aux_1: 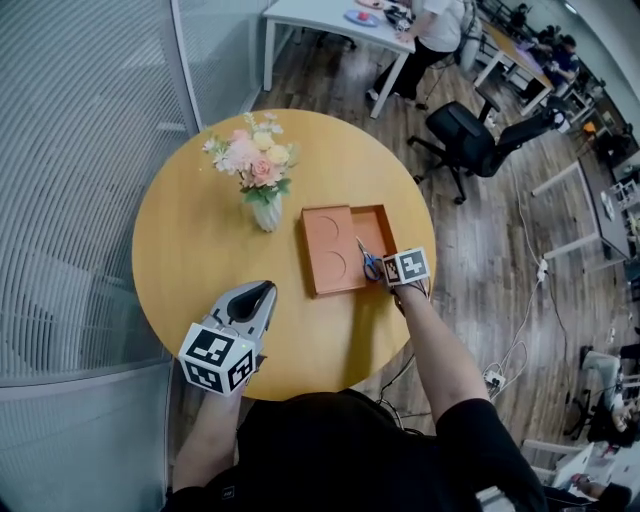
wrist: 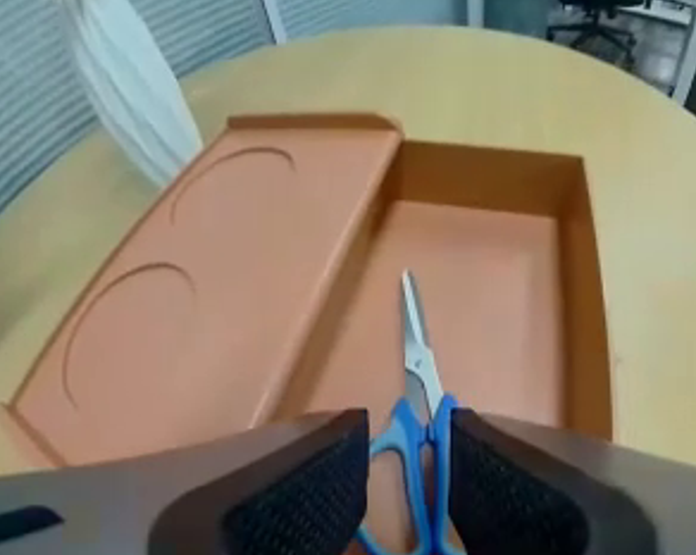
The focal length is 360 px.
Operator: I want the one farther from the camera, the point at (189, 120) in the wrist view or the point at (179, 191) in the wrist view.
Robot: The point at (189, 120) in the wrist view
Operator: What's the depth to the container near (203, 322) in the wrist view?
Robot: 16.4 centimeters
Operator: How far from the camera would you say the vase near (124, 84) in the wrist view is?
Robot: 24.1 centimeters
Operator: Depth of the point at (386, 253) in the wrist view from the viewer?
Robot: 24.5 centimeters
